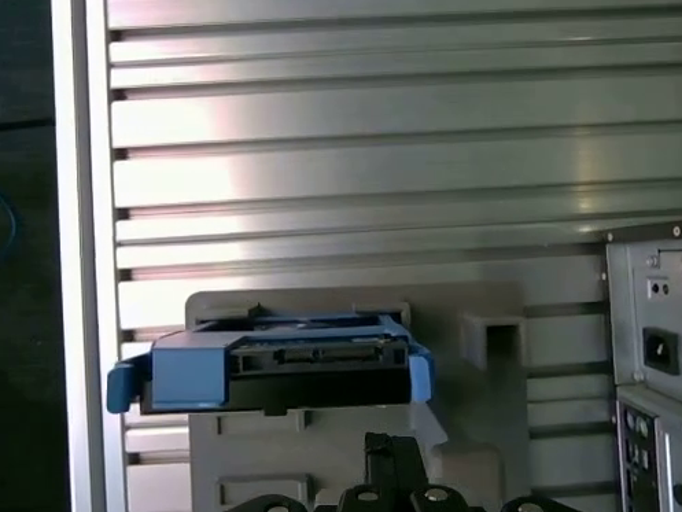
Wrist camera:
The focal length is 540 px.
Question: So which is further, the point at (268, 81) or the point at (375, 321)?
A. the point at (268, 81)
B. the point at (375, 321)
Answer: A

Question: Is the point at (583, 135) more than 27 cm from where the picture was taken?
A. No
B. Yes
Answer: B

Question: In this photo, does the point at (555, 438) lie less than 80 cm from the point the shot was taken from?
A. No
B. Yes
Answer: B

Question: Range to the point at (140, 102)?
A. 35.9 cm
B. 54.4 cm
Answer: A

